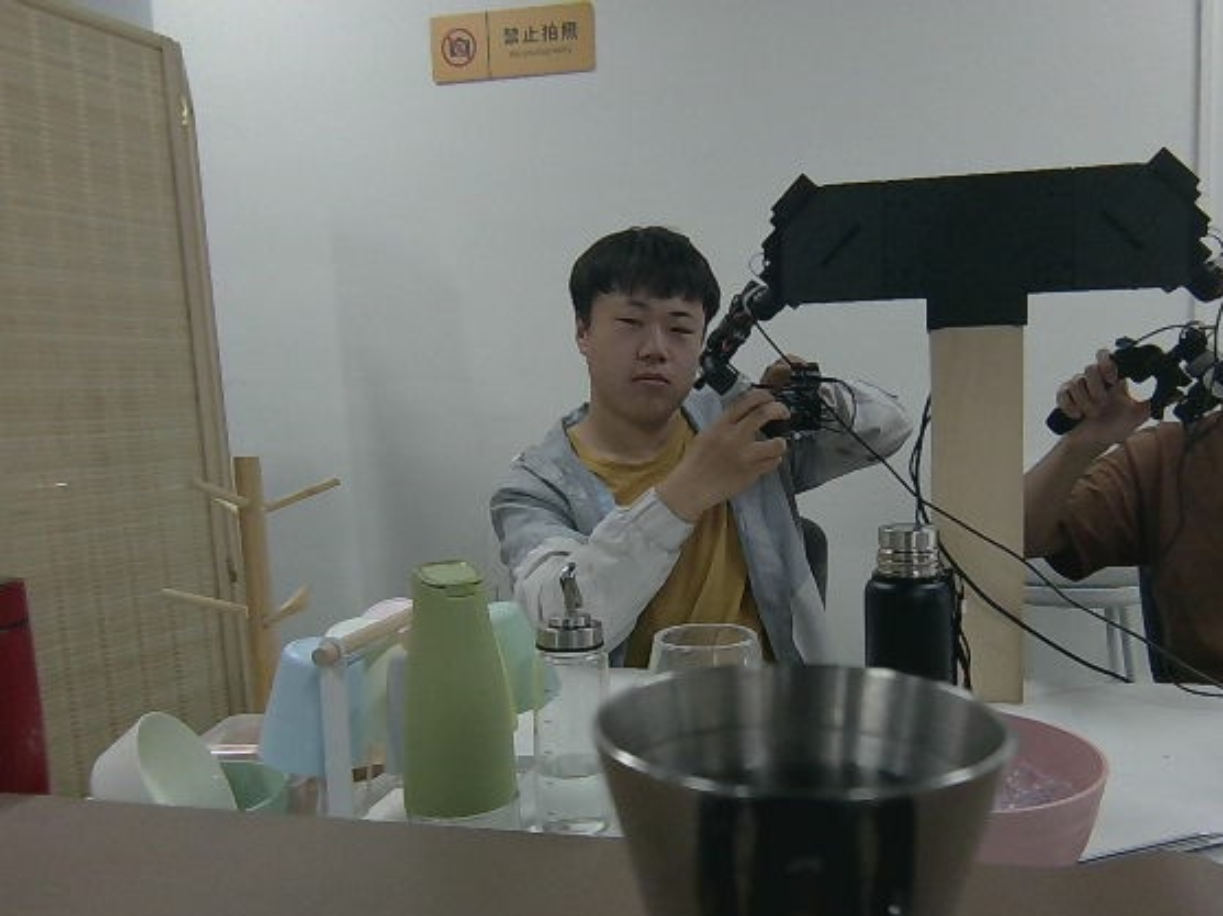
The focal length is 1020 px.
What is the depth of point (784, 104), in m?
2.31
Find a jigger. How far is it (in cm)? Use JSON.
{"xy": [802, 807], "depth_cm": 11.7}
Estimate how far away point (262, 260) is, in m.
2.56
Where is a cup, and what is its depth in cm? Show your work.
Pixel: (690, 646)
Edges: (651, 650), (759, 642)
Span in the image = √((759 - 651)² + (650 - 642)²) = 108 px
Real span ≈ 6.4 cm
Distance from the camera = focal length · real span / span in the image = 1020 · 6.4 / 108 = 60.4 cm
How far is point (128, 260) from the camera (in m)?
1.61
